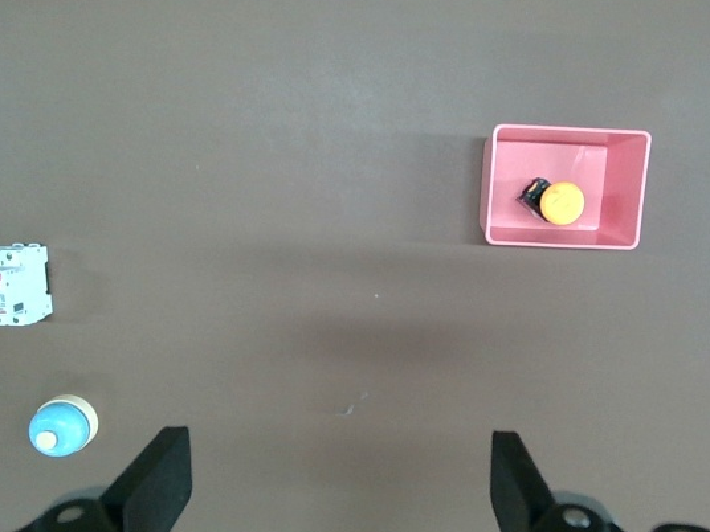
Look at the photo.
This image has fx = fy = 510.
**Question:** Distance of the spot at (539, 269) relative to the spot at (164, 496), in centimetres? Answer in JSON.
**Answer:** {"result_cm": 47.8}

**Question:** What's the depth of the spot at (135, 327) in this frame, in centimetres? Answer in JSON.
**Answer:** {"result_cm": 56.6}

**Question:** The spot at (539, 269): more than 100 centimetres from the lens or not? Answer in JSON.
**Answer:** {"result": false}

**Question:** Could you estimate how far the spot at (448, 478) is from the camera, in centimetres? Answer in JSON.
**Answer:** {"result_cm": 58.6}

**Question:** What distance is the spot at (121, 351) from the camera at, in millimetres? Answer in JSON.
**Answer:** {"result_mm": 572}

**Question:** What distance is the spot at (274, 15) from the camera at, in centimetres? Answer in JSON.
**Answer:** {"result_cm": 50.4}

